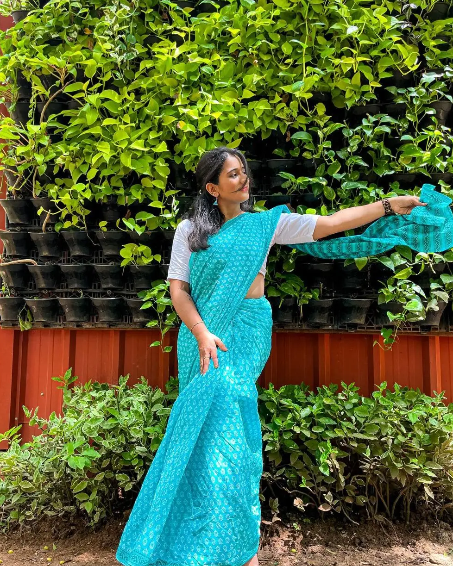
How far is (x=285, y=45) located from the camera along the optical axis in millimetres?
2346

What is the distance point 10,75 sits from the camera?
265 centimetres

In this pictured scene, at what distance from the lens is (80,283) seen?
260 centimetres

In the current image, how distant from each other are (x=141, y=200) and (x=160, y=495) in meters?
1.54

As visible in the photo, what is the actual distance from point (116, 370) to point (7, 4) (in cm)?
242

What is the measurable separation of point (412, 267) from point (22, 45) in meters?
2.61

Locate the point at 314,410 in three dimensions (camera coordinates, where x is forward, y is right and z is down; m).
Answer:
(2.10, 0.43, 0.61)

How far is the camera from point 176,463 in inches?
65.9

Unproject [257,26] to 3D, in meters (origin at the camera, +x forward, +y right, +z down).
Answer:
(2.34, 0.17, -1.40)

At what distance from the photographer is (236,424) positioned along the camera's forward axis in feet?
5.64

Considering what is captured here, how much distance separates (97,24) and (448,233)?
2248 millimetres

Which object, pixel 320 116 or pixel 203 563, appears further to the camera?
pixel 320 116

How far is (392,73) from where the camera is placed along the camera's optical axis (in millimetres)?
2374

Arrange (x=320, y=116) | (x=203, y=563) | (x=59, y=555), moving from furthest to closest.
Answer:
1. (x=320, y=116)
2. (x=59, y=555)
3. (x=203, y=563)

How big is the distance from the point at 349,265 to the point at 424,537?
53.8 inches

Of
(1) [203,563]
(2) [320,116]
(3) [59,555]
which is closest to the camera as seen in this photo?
(1) [203,563]

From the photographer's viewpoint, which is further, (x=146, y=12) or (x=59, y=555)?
(x=146, y=12)

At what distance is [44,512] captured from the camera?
212 centimetres

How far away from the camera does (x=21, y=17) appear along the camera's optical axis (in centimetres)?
270

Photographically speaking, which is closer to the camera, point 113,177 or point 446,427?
point 446,427

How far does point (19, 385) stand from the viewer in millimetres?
2805

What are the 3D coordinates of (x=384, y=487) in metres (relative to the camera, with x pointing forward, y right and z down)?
(2.16, 0.78, 1.01)

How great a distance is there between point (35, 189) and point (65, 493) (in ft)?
5.63
